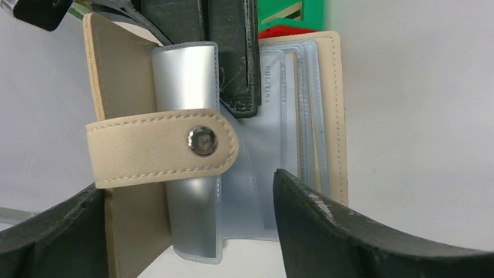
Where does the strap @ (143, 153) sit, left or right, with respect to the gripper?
left
